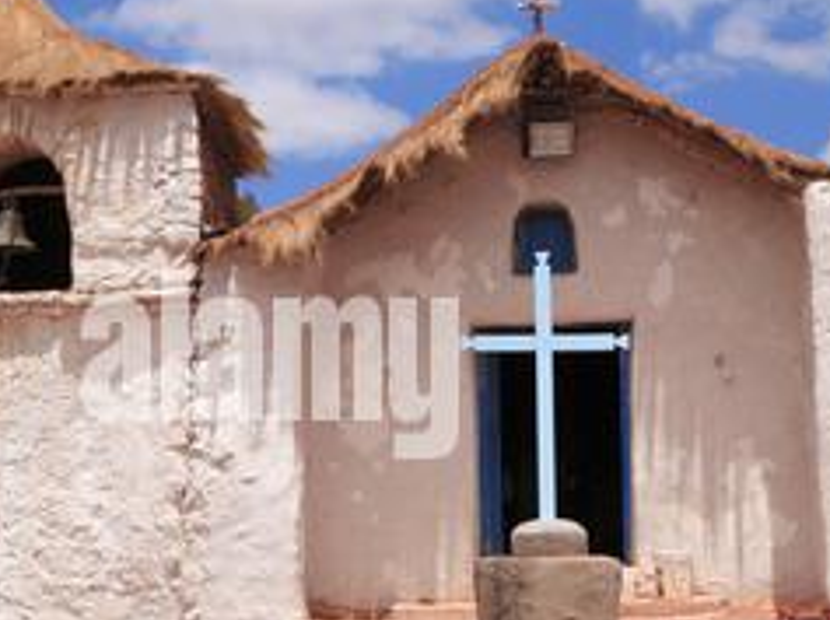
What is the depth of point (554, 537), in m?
6.340
